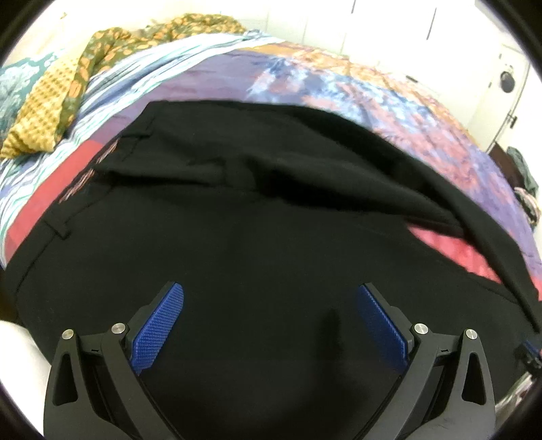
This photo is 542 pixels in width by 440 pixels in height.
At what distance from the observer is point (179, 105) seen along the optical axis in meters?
0.265

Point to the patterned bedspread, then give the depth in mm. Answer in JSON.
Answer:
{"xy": [356, 88], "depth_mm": 462}

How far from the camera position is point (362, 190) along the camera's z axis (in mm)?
175

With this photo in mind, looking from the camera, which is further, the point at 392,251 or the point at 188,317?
the point at 392,251

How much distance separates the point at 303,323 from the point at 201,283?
0.219 feet

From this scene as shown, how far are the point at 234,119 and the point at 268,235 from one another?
17.9cm

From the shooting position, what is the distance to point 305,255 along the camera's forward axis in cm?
14.3

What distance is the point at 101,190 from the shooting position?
156mm

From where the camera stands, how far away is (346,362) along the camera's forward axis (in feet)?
0.328

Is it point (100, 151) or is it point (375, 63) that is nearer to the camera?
point (100, 151)

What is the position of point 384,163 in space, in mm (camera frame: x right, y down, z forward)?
(144, -76, 227)

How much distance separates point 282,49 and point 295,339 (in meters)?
1.063

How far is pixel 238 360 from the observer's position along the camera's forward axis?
0.318ft

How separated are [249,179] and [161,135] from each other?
0.132 m

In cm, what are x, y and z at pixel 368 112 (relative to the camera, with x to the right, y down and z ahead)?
(20.5, -23.1, 35.5)

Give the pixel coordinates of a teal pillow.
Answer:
(13,91)

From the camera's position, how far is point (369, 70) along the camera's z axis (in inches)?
31.37

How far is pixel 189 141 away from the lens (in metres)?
0.197

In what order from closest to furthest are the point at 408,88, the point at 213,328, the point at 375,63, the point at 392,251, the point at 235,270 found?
the point at 213,328
the point at 235,270
the point at 392,251
the point at 408,88
the point at 375,63
